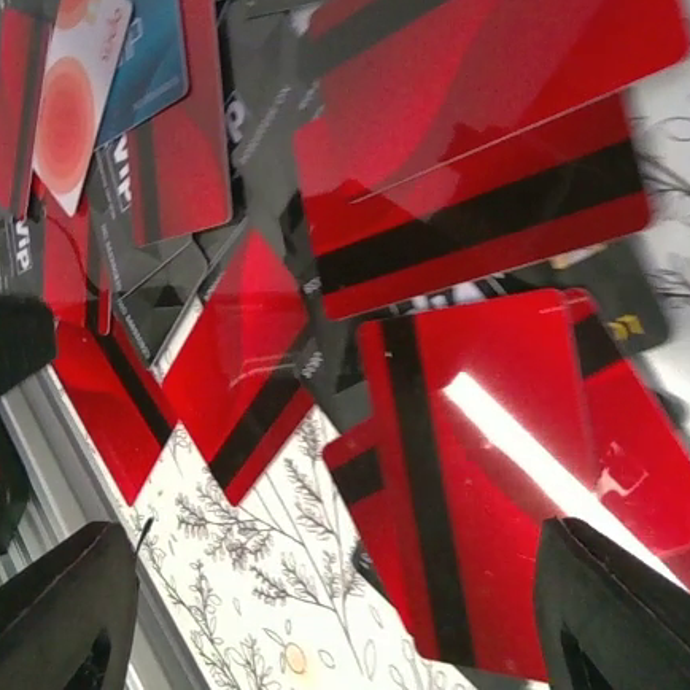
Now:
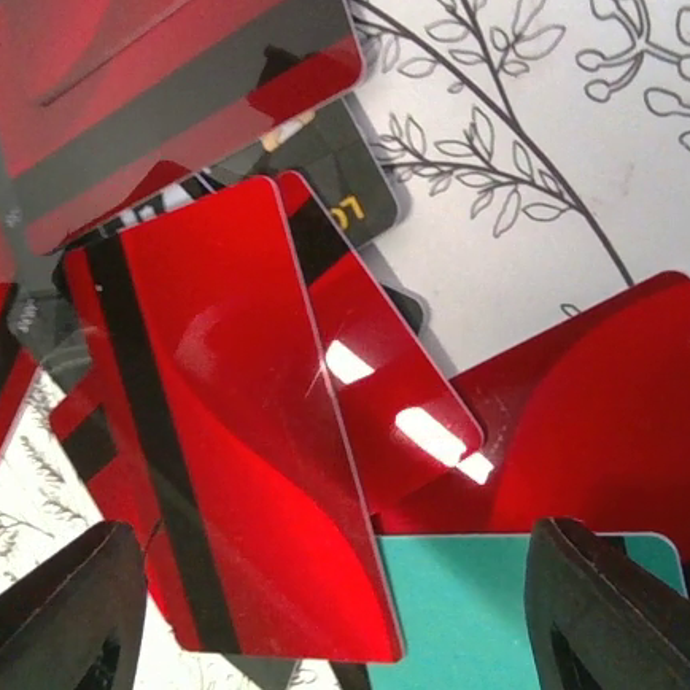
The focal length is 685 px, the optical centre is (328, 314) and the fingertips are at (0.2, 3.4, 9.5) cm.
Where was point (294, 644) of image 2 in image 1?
[531, 668]
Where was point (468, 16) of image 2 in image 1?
out of view
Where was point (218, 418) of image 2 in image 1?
[485, 477]
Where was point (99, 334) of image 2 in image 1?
[382, 392]
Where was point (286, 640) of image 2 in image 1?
[523, 664]
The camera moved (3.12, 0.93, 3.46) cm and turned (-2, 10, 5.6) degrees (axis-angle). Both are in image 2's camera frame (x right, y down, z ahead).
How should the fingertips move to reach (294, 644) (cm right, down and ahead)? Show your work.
Same point in image 1: (531, 668)
Lens distortion: small
With the camera's turn undone = (531, 668) rotated by (2, -10, -5.6) degrees = (434, 611)
Disparity in x = 434 - 294 = 140 px
Pixels from centre = 434 - 328 = 106 px
Depth = (focal length * move right - pixels from centre * move ahead) / disparity = (685 * 3.12 - 106 * 3.46) / 140 = (2137.2 - 366.76) / 140 = 1770.44 / 140 = 12.6 cm
Right of the camera = (x - centre x) * depth / focal length = (294 - 328) * 12.6 / 685 = -0.6 cm
Down from the camera = (y - centre y) * depth / focal length = (644 - 314) * 12.6 / 685 = 6.1 cm
Offset = (right, down, depth) - fingertips = (-0.6, 6.1, 12.6) - (0.2, 3.4, 9.5) = (-0.8, 2.7, 3.1) cm
If I closed now, would that point be between the fingertips? no
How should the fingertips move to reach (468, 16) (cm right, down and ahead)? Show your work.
Same point in image 1: out of view, so can't triangulate
Depth by eye ~ 9.7 cm
Right of the camera = (x - centre x) * depth / focal length = (468 - 328) * 9.7 / 685 = 2.0 cm
Down from the camera = (y - centre y) * depth / focal length = (16 - 314) * 9.7 / 685 = -4.2 cm
Offset = (right, down, depth) - fingertips = (2.0, -4.2, 9.7) - (0.2, 3.4, 9.5) = (1.8, -7.6, 0.2) cm
If I closed now, would that point be between the fingertips? no
